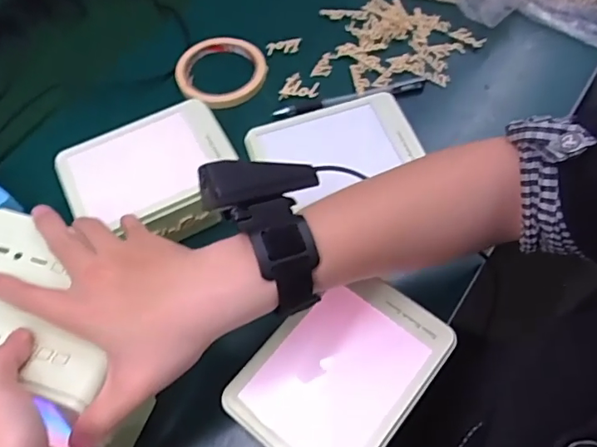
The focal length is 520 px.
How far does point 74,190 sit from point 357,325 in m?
0.26

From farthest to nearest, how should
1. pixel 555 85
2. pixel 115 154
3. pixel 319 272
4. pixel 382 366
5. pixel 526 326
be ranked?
pixel 526 326 → pixel 555 85 → pixel 115 154 → pixel 382 366 → pixel 319 272

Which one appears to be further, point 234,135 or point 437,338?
point 234,135

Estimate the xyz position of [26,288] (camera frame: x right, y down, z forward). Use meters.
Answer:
(-0.162, 0.039, 0.316)

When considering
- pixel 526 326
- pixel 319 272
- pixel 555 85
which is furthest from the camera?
pixel 526 326

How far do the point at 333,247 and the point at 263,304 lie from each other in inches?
2.01

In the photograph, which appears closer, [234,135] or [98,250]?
[98,250]

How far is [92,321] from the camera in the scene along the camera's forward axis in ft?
1.00

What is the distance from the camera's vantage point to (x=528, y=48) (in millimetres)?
574

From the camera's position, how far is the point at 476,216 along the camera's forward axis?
32.0 centimetres

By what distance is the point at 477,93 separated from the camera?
554 mm

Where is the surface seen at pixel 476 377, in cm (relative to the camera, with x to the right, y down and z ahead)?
(21.7, 18.8, 63.0)

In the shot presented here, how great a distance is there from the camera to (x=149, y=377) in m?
0.29

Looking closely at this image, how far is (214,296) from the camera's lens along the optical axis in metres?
0.29

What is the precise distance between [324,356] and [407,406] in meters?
0.06

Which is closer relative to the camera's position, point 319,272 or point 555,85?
point 319,272

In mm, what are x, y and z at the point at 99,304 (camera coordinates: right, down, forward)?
(-114, 47, 304)

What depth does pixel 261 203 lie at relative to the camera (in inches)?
12.26

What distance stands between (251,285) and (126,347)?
0.08 metres

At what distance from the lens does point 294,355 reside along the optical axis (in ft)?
1.19

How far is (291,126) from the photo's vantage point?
1.521 feet

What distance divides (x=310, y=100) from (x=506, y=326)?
35.2cm

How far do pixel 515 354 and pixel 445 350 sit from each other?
1.013ft
